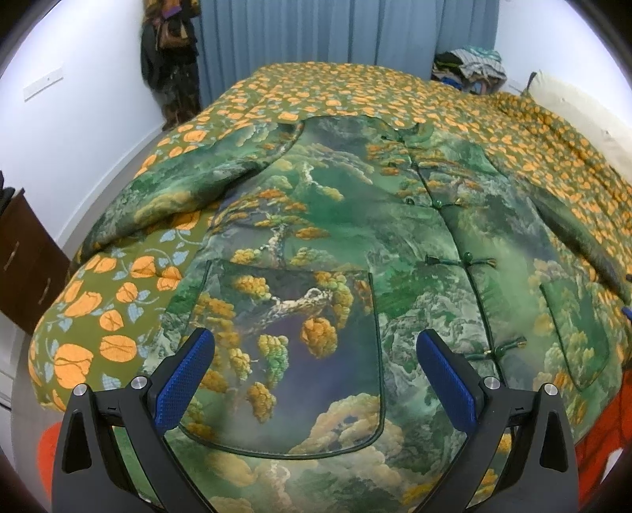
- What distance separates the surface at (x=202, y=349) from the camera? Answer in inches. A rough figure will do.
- 4 inches.
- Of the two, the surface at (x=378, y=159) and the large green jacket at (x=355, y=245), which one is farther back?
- The surface at (x=378, y=159).
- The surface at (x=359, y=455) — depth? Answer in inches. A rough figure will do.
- 4 inches.
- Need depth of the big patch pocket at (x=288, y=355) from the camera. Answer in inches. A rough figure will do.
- 6 inches.
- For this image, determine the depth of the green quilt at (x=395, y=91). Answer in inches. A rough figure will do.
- 30 inches.
